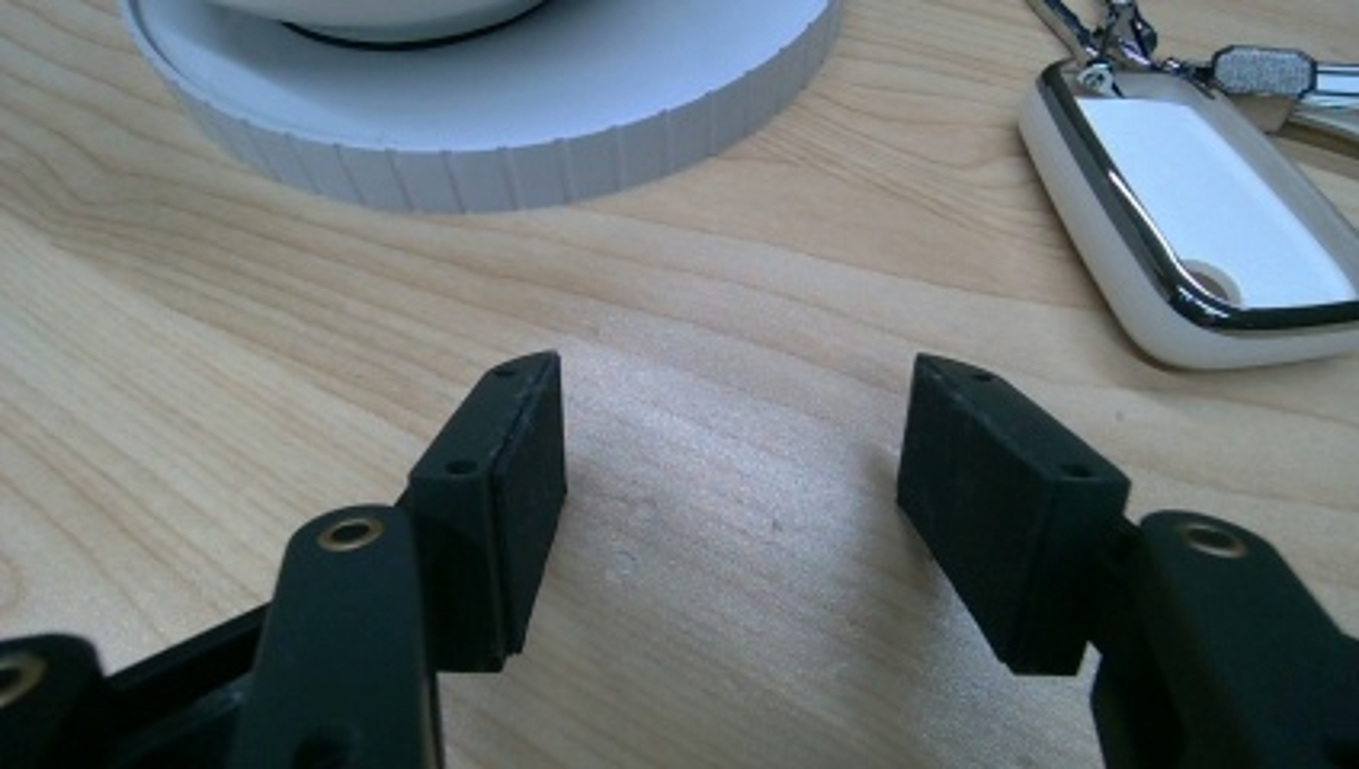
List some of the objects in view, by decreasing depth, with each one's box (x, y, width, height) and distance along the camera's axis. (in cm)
1. white round base: [122, 0, 718, 211], 13.0 cm
2. white key fob: [1019, 64, 340, 304], 11.4 cm

